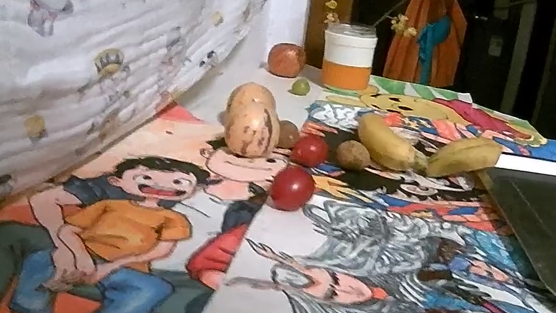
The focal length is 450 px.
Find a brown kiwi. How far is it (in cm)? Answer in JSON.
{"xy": [352, 154], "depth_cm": 39.1}
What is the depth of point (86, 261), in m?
0.229
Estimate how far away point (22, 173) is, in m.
0.236
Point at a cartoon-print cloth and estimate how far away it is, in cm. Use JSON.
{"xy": [10, 17], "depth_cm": 18.5}
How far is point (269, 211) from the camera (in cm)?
31.2
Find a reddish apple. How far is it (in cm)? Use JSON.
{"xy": [287, 59], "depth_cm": 71.7}
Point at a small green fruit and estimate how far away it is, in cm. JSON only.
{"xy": [299, 86], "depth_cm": 63.8}
